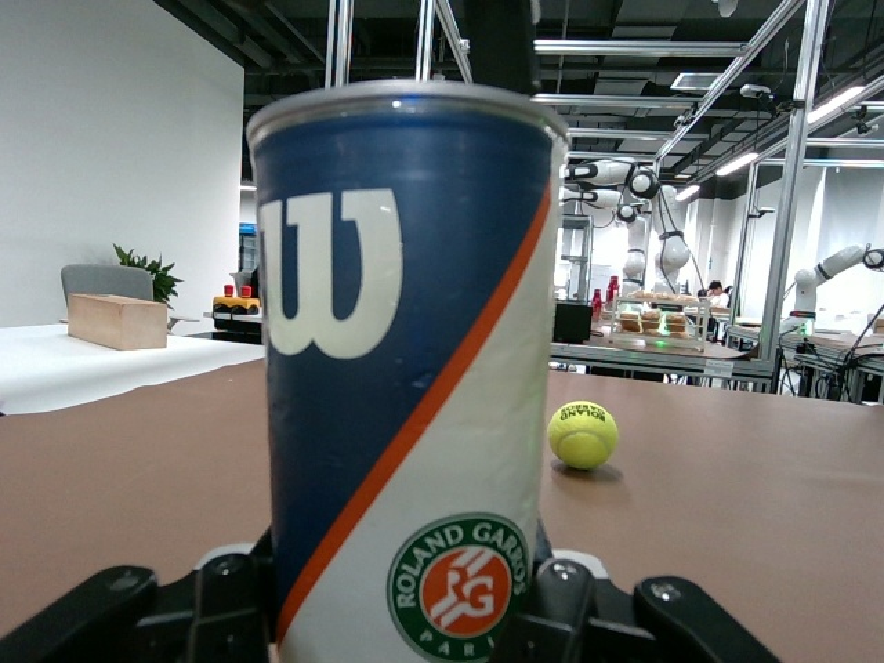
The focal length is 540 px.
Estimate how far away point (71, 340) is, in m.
1.104
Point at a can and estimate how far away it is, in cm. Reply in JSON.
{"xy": [401, 373], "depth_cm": 9.5}
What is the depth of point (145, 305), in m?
1.070
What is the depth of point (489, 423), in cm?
10.0
